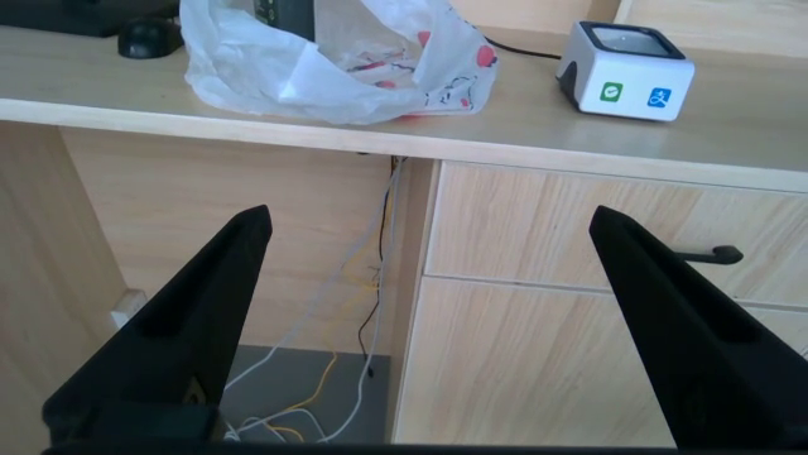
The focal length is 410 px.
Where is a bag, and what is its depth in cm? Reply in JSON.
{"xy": [399, 61], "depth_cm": 46.0}
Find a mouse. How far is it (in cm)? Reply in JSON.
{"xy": [149, 37], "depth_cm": 41.8}
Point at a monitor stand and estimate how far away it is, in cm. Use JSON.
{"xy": [91, 18], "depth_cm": 49.7}
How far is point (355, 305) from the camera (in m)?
1.07
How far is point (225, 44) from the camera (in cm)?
24.8
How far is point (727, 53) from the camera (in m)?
0.66
